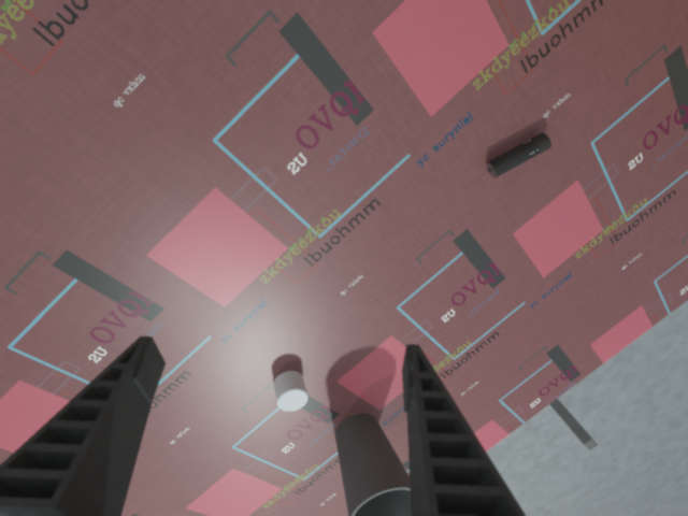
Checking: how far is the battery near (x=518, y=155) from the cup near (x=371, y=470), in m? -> Around 0.304 m
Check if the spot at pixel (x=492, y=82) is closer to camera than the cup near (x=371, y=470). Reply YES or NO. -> YES
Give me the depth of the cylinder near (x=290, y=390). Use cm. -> Around 39.8 cm
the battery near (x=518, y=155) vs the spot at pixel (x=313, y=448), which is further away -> The spot at pixel (x=313, y=448)
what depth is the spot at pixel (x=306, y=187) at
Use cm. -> Around 33.1 cm
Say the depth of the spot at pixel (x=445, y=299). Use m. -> Around 0.427 m
